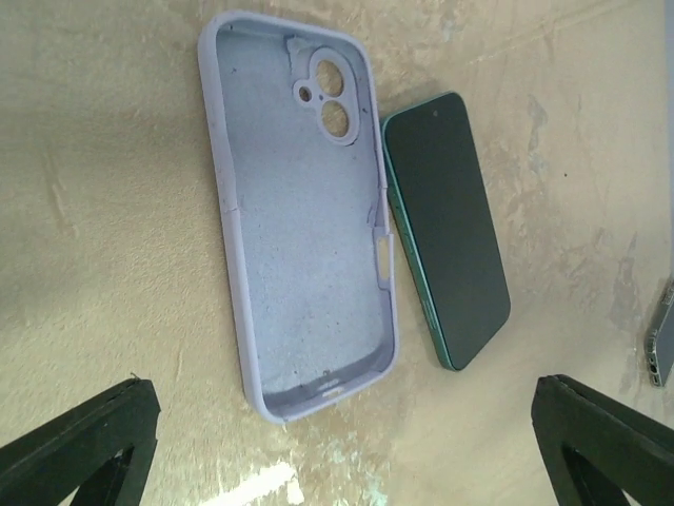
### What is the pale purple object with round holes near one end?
It is an empty phone case with cutouts for the cameras.

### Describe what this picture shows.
A light purple phone case and a green-edged phone lie side by side on a worn beige surface, with dark gripper fingers at the bottom corners and part of another dark object at the right edge.

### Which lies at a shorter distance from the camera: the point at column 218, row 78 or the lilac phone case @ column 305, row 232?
The point at column 218, row 78

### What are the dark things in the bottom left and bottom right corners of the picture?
The gripper's fingers

